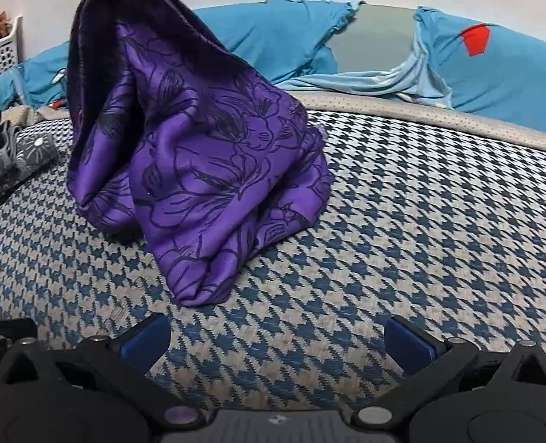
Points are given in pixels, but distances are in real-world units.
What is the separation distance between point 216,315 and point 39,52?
39.71 inches

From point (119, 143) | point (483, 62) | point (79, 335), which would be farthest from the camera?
point (483, 62)

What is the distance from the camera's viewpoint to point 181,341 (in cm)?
20.9

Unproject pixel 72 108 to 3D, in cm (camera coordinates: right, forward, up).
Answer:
(-19.1, 26.1, 11.1)

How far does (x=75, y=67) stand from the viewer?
21.3 centimetres

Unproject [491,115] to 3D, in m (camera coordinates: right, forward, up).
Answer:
(0.334, 0.410, 0.170)

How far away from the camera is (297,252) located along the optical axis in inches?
10.69

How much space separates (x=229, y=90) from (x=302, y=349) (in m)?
0.222

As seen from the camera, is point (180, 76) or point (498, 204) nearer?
point (180, 76)

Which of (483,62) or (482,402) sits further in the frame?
(483,62)

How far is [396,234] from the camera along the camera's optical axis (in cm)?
27.3

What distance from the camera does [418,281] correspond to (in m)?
0.232

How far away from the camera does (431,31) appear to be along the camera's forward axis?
1.299 feet

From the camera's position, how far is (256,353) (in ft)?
0.656

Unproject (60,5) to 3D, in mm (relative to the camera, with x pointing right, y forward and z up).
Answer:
(-570, 610, 594)

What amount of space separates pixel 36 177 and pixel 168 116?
0.356m

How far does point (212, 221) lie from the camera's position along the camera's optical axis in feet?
0.764

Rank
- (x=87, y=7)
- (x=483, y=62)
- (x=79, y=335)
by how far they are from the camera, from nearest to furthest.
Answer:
(x=87, y=7), (x=79, y=335), (x=483, y=62)

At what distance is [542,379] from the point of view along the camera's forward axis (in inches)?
2.24

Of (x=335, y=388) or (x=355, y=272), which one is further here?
(x=355, y=272)

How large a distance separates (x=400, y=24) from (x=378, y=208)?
1.076 feet

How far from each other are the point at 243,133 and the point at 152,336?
202 millimetres

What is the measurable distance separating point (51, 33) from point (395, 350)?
1.058 meters
